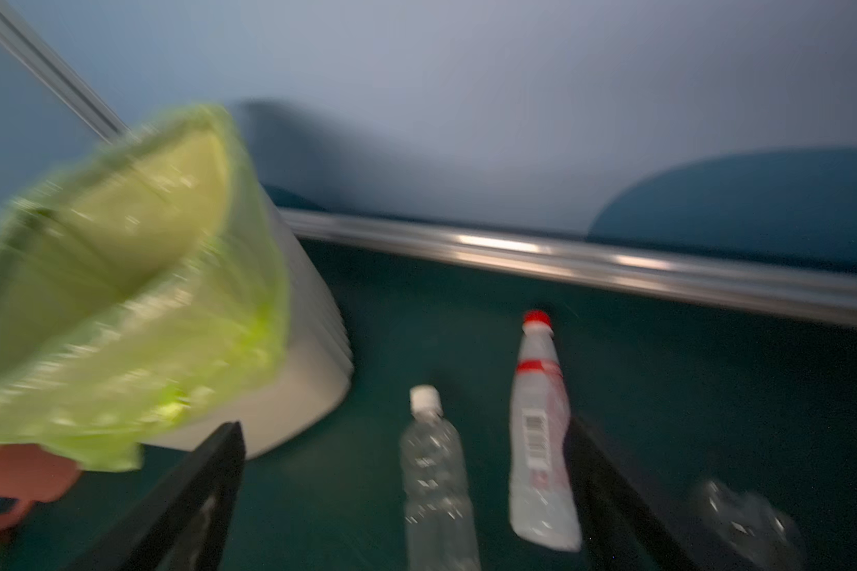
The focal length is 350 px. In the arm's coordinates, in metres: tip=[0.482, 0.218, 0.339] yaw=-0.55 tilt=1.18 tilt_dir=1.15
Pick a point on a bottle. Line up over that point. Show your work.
Bottle: pixel (442, 547)
Going straight down, the gripper lands at: (486, 517)
Gap right in the picture ~ -0.037 m
Gap up in the picture ~ -0.020 m
Picture right, in the arm's axes = (cos(yaw), sin(yaw)) = (cos(-0.55), sin(-0.55)) = (0.853, -0.523)
Picture up, in the arm's axes = (-sin(yaw), cos(yaw)) = (0.523, 0.853)
Move = gap right * picture right + gap up * picture up = -0.037 * (0.853, -0.523) + (-0.020) * (0.523, 0.853) = (-0.042, 0.002) m
New position = tip + move = (0.482, 0.218) + (-0.042, 0.002) = (0.440, 0.220) m
Length of the move = sqrt((-0.042)**2 + 0.002**2) = 0.042 m
Lined up already (within 0.02 m)? 0.042 >= 0.02, so no
